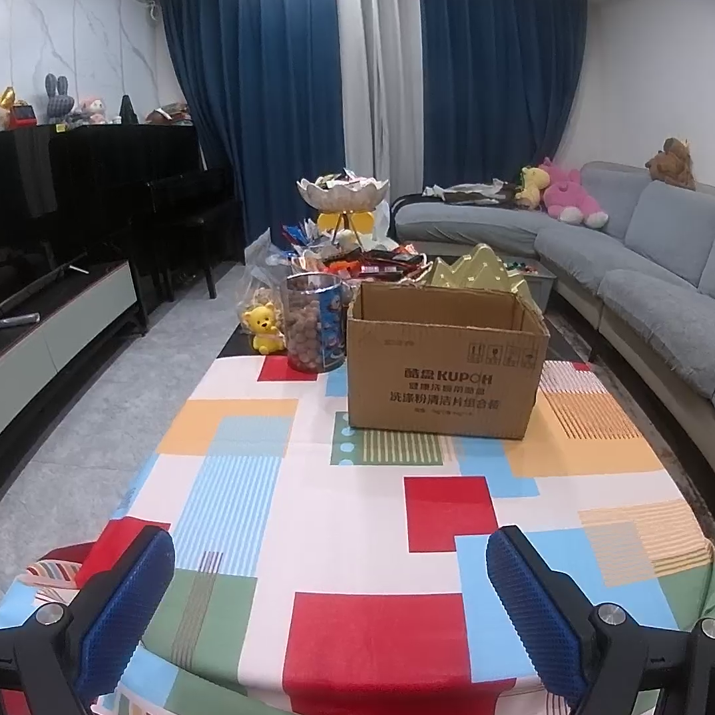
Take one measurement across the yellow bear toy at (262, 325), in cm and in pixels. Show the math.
Actual size ≈ 8.7 cm
Endpoints: (257, 306), (270, 353)
Size in pixels = √((270 − 257)² + (353 − 306)²) = 49 px
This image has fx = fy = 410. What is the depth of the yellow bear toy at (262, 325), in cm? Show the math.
Depth = focal length × actual size ÷ size in pixels = 410 × 8.7 ÷ 49 = 72.8 cm
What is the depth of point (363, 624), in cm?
31.8
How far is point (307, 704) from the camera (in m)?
0.279
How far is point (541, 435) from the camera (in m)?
0.502
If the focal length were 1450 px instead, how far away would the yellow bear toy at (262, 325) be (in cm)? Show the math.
Depth = focal length × actual size ÷ size in pixels = 1450 × 8.7 ÷ 49 = 257.4 cm
